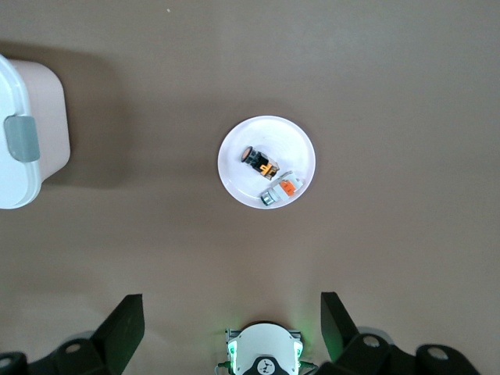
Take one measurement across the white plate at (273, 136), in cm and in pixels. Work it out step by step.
Actual size ≈ 18.5 cm
Edges: (218, 162), (315, 162)
Size in pixels = 315 - 218 = 97 px
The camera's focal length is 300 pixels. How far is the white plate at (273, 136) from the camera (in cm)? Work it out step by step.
Depth = focal length · actual size / size in pixels = 300 · 18.5 / 97 = 57.2 cm
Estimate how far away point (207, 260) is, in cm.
67.7
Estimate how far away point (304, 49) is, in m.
0.514
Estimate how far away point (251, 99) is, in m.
0.547
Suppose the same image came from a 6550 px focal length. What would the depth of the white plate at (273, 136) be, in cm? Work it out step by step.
Depth = focal length · actual size / size in pixels = 6550 · 18.5 / 97 = 1249.2 cm
